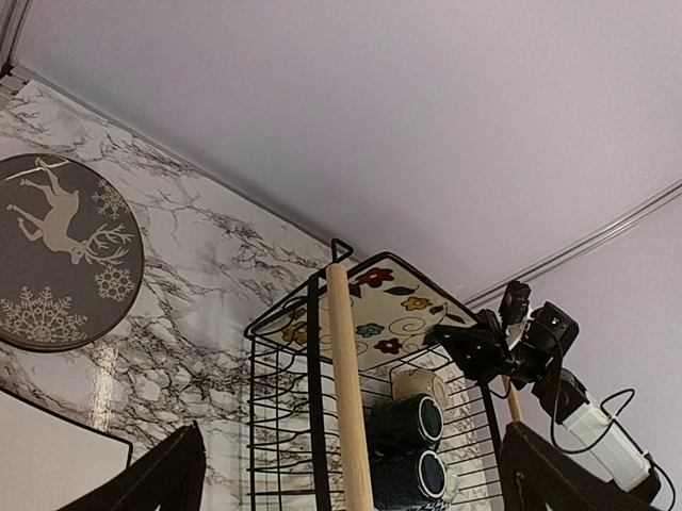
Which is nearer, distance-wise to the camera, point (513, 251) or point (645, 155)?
point (645, 155)

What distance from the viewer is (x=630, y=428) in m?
0.60

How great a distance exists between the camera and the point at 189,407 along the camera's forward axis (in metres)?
0.34

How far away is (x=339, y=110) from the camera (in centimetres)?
49.6

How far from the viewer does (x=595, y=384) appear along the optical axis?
0.71 m

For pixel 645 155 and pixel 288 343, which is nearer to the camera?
pixel 288 343

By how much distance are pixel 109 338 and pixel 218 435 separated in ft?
0.52

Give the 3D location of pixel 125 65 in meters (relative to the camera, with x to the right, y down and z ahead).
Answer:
(-0.303, -0.268, 0.374)

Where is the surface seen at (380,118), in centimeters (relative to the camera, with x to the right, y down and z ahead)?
(5.0, -21.8, 51.5)

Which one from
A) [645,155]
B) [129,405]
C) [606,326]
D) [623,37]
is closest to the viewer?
[129,405]

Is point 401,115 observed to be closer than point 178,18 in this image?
No

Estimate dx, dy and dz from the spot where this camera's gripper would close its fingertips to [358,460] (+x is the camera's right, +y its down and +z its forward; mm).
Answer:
(6, 81, 126)

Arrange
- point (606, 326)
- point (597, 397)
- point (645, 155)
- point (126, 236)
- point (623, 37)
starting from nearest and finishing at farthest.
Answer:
point (126, 236) < point (623, 37) < point (645, 155) < point (597, 397) < point (606, 326)

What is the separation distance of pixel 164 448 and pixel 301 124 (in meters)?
0.50

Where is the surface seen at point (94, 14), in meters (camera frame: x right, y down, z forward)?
(-0.324, -0.317, 0.303)

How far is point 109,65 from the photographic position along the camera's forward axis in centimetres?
36.6

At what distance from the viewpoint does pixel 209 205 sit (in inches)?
19.78

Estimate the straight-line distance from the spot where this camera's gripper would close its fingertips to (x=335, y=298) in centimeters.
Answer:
20.4

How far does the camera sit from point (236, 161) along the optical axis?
1.782 ft

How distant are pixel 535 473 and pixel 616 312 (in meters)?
0.93

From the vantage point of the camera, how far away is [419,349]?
1.668ft

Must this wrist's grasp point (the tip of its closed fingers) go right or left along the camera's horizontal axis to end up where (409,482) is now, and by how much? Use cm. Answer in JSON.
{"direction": "right", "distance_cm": 8.0}

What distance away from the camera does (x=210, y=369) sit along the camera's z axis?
380 millimetres

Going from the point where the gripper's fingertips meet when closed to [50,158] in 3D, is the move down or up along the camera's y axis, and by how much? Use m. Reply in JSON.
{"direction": "up", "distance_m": 0.166}

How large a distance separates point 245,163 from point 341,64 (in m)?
0.22

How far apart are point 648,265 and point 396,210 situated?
2.293 ft

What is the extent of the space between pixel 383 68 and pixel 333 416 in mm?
498
